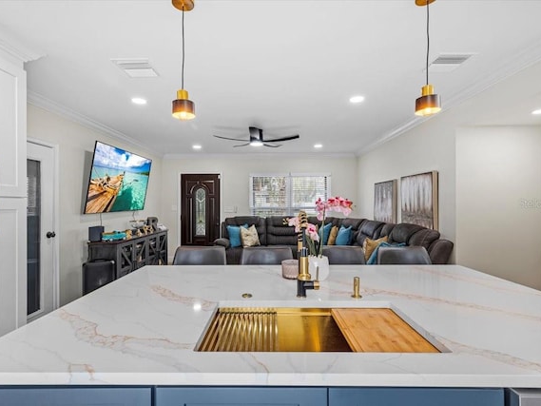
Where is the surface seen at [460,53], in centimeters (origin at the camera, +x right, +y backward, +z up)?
(142, -244, 112)

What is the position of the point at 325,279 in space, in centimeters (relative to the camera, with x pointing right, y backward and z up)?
(30, -178, -42)

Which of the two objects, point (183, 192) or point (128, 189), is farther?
point (183, 192)

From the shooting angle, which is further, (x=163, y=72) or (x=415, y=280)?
(x=163, y=72)

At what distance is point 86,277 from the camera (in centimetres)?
381

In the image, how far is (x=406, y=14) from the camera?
1.93 meters

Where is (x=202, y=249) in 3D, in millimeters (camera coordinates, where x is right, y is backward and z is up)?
(-520, -2458, -358)

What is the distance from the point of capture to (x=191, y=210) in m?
7.13

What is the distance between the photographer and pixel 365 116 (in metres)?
4.15

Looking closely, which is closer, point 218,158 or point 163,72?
point 163,72

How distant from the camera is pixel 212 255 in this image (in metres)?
2.42

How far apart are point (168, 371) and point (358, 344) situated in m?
0.61

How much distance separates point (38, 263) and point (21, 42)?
2.28 metres

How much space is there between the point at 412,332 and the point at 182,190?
21.3ft

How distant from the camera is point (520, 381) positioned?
82cm

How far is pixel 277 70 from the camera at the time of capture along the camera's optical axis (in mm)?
2688

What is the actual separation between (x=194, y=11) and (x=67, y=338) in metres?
1.77

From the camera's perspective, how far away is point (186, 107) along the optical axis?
1.77 metres

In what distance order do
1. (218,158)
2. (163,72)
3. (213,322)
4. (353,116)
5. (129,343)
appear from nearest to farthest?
1. (129,343)
2. (213,322)
3. (163,72)
4. (353,116)
5. (218,158)

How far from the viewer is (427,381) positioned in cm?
83

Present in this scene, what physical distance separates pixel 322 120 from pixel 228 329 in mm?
3515

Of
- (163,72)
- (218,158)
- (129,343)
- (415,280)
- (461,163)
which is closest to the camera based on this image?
(129,343)

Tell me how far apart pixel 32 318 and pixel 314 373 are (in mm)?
3613
